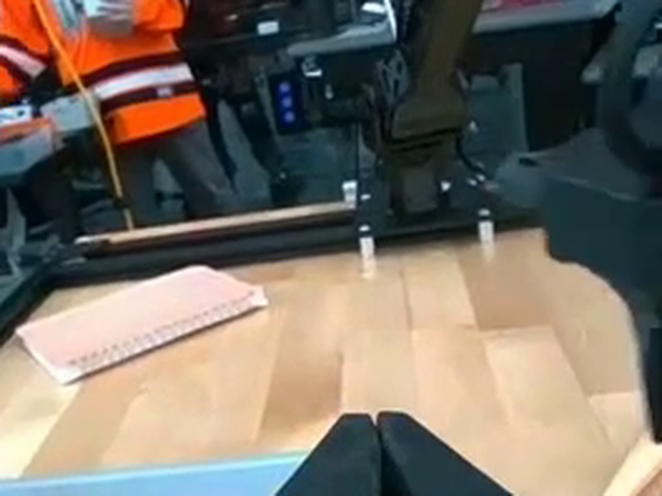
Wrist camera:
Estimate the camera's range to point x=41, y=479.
41.5 centimetres.
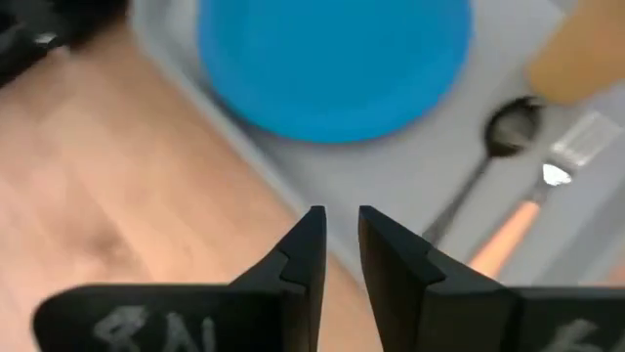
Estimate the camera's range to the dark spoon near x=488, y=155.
25.8 centimetres.
